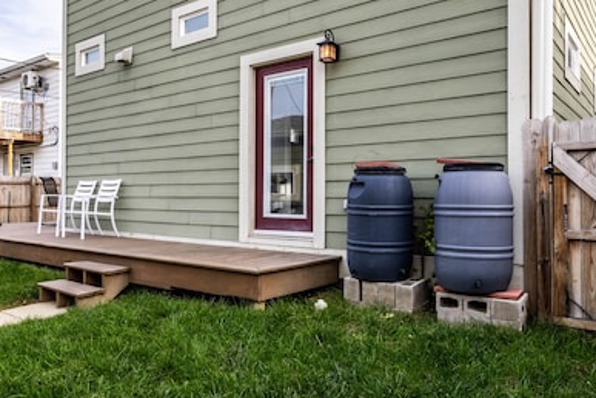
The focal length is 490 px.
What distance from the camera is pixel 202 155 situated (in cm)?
544

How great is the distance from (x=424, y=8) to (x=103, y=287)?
3.43 m

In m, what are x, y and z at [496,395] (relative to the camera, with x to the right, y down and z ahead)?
(0.83, 0.82, 2.08)

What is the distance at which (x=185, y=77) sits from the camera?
5.64m

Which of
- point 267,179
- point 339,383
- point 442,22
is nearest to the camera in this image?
point 339,383

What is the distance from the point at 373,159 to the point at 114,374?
2.59 meters

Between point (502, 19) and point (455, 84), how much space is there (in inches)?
20.7

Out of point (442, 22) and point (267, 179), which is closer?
point (442, 22)

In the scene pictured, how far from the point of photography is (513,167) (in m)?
3.41

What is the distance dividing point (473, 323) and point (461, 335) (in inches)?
12.1

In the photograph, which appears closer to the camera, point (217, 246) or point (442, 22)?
point (442, 22)

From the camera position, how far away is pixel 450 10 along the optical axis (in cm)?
372

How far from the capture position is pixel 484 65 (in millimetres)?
3555

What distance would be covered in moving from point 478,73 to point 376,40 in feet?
3.04

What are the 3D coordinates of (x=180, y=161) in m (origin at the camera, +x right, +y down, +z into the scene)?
(-1.36, -0.43, 5.67)

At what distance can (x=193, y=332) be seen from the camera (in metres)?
2.96

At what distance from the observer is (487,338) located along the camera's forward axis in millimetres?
2823

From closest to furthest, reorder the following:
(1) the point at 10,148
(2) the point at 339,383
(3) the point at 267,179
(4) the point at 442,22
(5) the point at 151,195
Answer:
(2) the point at 339,383, (4) the point at 442,22, (3) the point at 267,179, (5) the point at 151,195, (1) the point at 10,148

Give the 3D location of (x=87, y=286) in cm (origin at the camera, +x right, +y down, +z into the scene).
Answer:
(-179, 74, 412)

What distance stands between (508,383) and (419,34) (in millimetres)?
2664

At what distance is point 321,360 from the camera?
248 centimetres

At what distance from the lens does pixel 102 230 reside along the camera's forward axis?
6.70 meters

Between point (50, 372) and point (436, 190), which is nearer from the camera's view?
point (50, 372)
